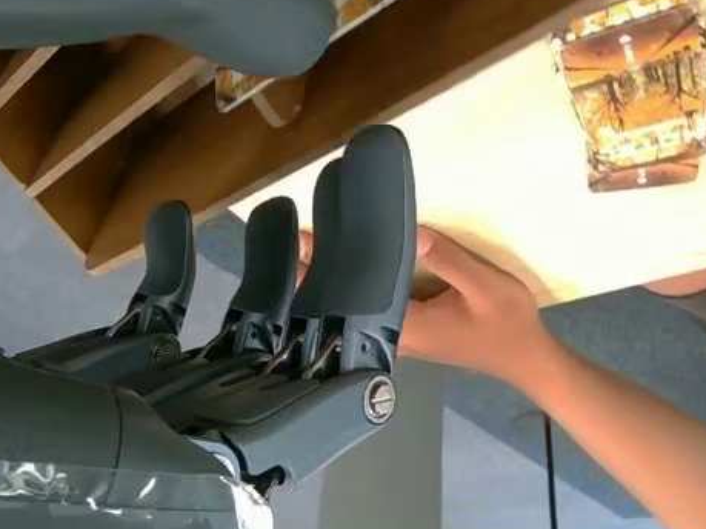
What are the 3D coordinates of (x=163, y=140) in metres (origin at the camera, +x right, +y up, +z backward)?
(-0.066, 0.043, -0.239)

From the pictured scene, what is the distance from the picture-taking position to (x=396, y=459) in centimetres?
109.6

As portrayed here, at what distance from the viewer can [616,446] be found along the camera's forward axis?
487 millimetres

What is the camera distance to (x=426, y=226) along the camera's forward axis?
0.42 meters

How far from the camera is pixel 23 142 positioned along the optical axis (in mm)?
226

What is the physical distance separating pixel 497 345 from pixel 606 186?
0.434 feet

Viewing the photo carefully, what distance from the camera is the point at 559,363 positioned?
0.46 metres

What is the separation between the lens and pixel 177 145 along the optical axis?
0.750ft

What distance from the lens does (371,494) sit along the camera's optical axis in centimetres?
105.7

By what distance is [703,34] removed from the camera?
282mm

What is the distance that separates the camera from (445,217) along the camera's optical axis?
1.353ft

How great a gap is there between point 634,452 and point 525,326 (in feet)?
0.43

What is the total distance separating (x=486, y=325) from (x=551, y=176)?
11.7cm

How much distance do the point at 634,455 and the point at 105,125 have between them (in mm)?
435

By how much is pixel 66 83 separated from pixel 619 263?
1.117ft

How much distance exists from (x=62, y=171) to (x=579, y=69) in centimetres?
21.5

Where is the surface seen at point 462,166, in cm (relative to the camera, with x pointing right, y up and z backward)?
(5.9, 5.3, -37.3)

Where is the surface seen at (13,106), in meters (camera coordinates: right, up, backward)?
(-0.113, 0.052, -0.224)
